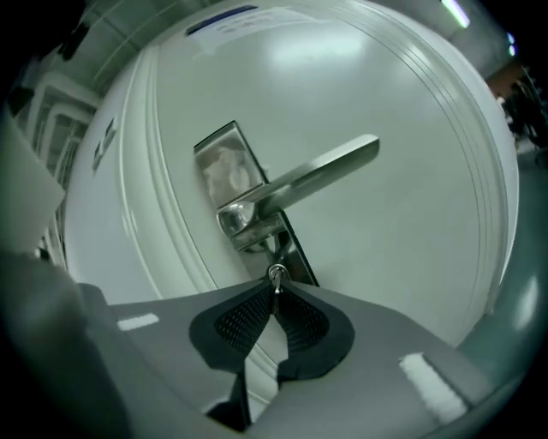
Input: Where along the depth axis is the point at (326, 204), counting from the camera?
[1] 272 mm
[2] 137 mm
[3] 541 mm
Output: [2]
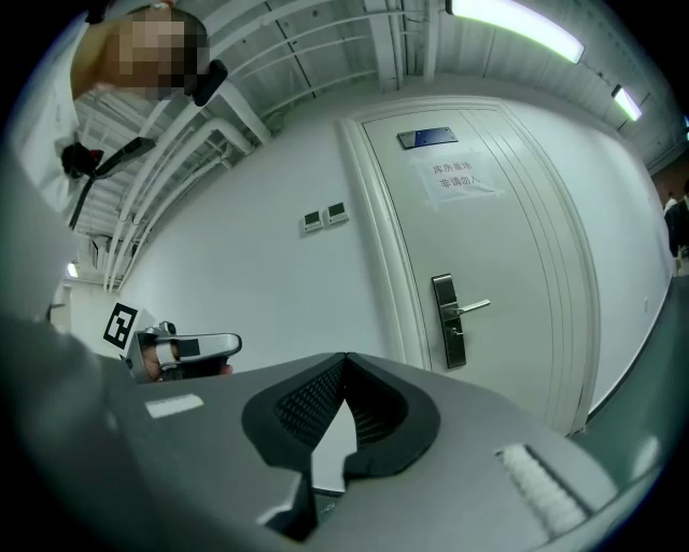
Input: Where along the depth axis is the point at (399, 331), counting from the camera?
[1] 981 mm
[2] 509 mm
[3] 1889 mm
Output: [2]
